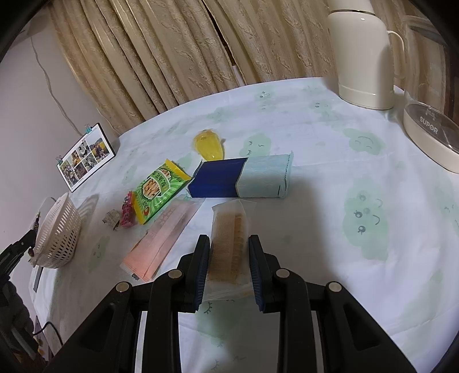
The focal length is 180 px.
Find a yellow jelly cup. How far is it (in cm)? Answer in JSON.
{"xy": [209, 145], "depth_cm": 23.7}
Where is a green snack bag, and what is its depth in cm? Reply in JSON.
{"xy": [158, 190], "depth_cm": 22.9}
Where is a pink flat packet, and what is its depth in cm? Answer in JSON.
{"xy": [161, 236], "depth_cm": 17.2}
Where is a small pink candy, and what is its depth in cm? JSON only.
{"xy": [127, 210], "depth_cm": 22.4}
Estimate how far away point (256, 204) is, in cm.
16.8
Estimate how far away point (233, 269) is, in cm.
10.2
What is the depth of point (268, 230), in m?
0.145
